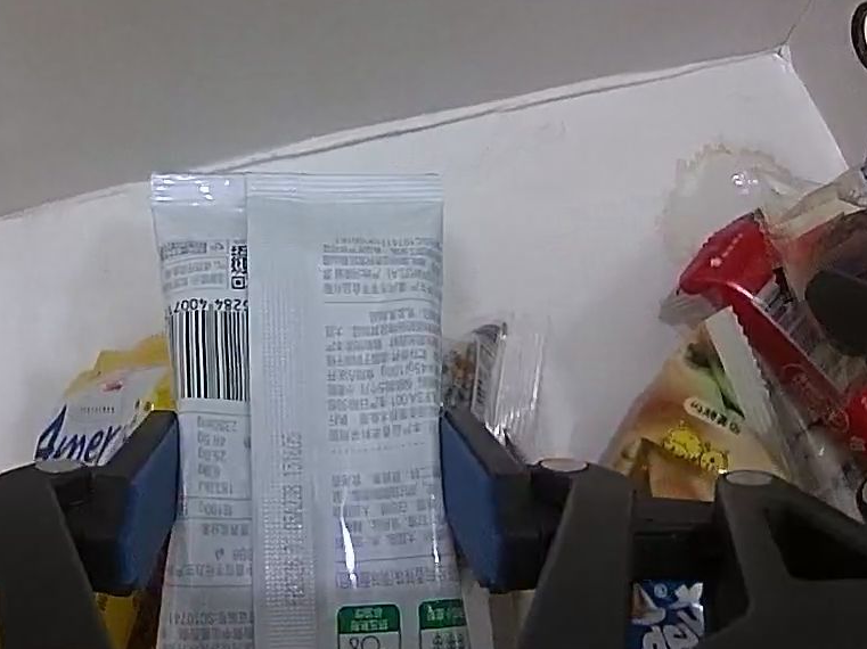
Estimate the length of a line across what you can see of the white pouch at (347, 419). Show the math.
True size ~ 3.2 cm
Edges: (253, 421), (437, 418)
Size in pixels = sqrt((437 - 253)**2 + (421 - 418)**2) = 184 px
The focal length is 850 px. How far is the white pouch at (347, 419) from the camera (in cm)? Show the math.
Depth = focal length * true size / size in pixels = 850 * 3.2 / 184 = 14.8 cm
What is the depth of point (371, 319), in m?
0.148
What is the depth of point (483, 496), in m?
0.114
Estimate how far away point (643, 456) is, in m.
0.171
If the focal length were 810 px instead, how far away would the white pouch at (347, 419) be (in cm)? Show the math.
Depth = focal length * true size / size in pixels = 810 * 3.2 / 184 = 14.1 cm
